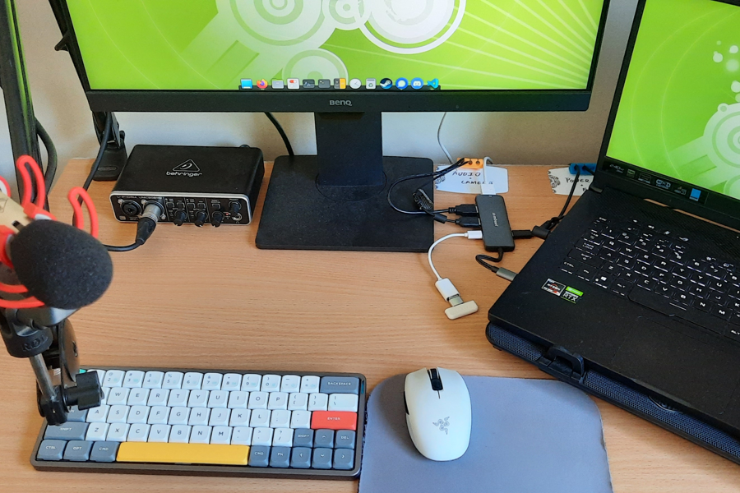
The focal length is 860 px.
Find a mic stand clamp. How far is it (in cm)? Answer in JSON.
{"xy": [49, 358], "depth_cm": 70.7}
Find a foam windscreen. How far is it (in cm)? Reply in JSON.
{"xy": [61, 264], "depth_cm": 54.5}
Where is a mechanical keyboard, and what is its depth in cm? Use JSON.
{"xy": [213, 425], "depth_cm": 83.5}
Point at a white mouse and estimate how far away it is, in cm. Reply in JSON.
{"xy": [437, 413], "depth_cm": 80.7}
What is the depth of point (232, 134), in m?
1.25
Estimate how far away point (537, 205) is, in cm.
109.2
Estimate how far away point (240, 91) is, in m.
1.00
